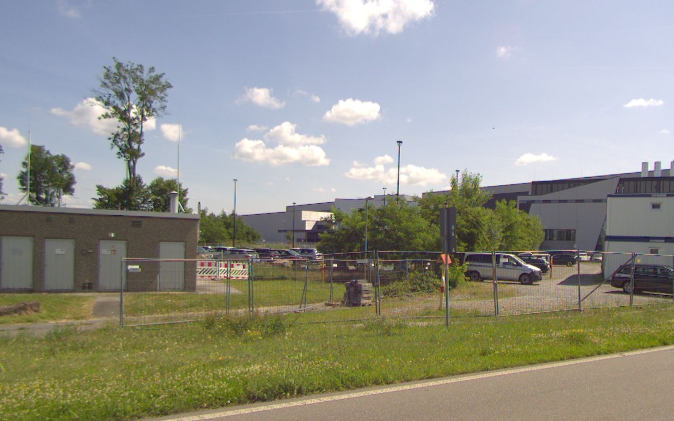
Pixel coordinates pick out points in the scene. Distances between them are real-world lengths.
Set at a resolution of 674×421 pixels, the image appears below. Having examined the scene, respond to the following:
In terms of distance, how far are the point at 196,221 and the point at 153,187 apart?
2040 inches

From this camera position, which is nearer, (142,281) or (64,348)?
(64,348)

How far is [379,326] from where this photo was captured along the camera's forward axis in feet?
36.6

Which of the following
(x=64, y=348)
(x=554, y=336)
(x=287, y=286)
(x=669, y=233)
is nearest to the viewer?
(x=64, y=348)

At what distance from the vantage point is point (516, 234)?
57696mm

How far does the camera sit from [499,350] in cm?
756

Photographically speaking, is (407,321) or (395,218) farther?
(395,218)

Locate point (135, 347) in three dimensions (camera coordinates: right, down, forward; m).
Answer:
(-3.10, 2.03, 7.94)

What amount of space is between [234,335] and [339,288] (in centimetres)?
1664

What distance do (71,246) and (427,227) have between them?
20.4 meters

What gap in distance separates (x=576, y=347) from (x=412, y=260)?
1012 inches

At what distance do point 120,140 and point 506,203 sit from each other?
5024 cm

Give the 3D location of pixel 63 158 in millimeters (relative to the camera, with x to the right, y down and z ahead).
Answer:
(-36709, -6614, 71925)

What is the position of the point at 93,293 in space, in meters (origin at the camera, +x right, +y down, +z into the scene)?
(-9.32, 3.10, 20.01)

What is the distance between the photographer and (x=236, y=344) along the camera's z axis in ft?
28.1

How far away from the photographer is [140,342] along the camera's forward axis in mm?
9141

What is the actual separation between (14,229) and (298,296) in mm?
11548

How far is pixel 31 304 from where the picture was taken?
1686 cm

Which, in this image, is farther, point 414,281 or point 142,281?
point 414,281

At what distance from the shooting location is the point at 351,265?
121ft

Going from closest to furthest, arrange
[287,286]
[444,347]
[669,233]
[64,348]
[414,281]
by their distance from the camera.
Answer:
[444,347] → [64,348] → [287,286] → [414,281] → [669,233]

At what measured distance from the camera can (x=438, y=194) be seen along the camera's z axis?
38433 mm

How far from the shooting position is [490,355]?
719 centimetres
